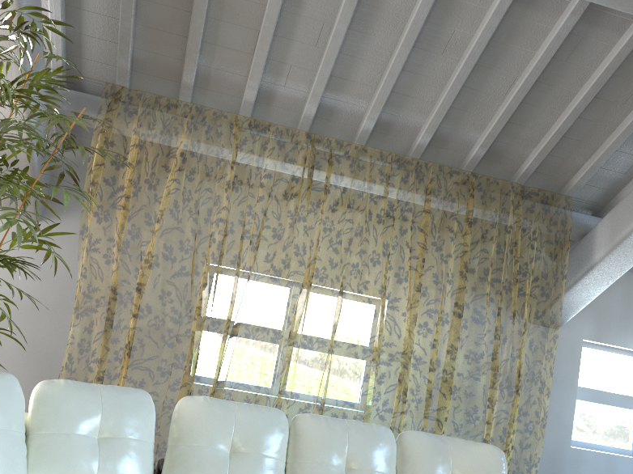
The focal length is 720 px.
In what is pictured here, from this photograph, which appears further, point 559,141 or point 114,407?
point 559,141

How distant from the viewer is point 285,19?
14.6 feet

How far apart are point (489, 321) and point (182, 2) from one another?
7679 millimetres

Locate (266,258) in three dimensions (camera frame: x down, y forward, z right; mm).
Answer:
(319, 10720, -739)

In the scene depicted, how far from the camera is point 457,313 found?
14.8m

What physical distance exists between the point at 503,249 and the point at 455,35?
7.01 metres

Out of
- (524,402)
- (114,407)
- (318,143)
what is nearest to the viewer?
(114,407)

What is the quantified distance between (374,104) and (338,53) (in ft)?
1.49

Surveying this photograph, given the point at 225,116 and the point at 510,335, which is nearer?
the point at 510,335

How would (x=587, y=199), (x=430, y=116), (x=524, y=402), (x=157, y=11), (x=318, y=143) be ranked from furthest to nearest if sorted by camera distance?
1. (x=318, y=143)
2. (x=524, y=402)
3. (x=587, y=199)
4. (x=430, y=116)
5. (x=157, y=11)

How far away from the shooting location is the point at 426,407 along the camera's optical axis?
13.6 m

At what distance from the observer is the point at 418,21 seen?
432cm

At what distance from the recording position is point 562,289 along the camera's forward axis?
1060 cm

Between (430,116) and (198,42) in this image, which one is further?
(430,116)

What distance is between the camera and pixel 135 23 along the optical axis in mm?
4582

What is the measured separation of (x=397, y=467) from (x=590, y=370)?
3956 millimetres

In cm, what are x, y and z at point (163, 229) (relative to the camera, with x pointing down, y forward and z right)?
(-12, 1087, -229)

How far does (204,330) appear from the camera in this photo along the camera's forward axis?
1002cm

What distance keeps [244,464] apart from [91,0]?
10.1 feet

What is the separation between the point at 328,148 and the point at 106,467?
8806mm

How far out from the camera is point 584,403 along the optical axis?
249 inches

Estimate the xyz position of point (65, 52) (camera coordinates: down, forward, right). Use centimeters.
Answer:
(-123, 482, -167)

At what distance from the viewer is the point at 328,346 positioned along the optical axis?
10.5 m
